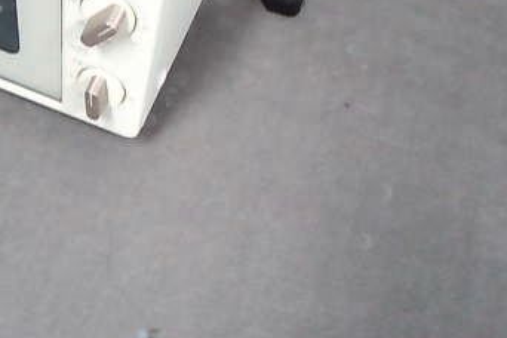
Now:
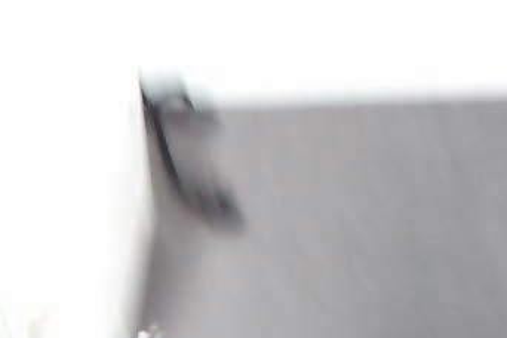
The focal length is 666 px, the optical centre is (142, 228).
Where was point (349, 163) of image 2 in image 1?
out of view
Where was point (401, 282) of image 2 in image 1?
[428, 109]
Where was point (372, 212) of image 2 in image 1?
[426, 35]
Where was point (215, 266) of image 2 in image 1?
[259, 40]
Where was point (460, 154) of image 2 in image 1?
out of view
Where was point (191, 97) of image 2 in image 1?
out of view
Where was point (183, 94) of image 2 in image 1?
out of view
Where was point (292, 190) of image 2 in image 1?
out of view
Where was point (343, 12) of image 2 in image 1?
out of view
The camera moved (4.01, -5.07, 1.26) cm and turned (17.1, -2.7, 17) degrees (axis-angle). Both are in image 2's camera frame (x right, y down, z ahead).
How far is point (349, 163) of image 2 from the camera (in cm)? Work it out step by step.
In image 1: out of view, so can't triangulate
Depth ≈ 69.8 cm
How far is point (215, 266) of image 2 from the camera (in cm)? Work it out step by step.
In image 1: (259, 40)
Lens distortion: small
With the camera's turn undone = (259, 40) rotated by (-17.1, 2.7, -17) degrees = (256, 211)
Shift in y = 211 − 266 = -55 px
Pixels from centre = 211 − 228 = -17 px
Depth = (focal length × move down − pixels from centre × move ahead) ÷ shift = (666 × (-5.07) − (-17) × 1.26) ÷ (-55) = (-3376.62 − (-21.42)) ÷ (-55) = -3355.2 ÷ (-55) = 61.0 cm
